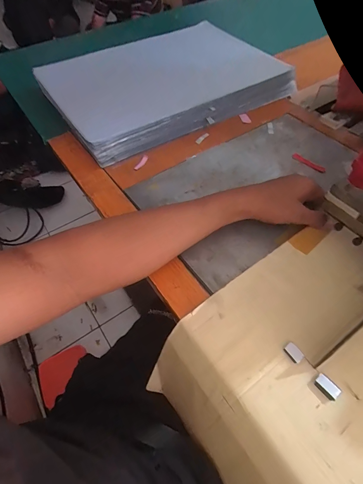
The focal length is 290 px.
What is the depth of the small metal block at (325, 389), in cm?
29.3
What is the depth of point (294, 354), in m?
0.311
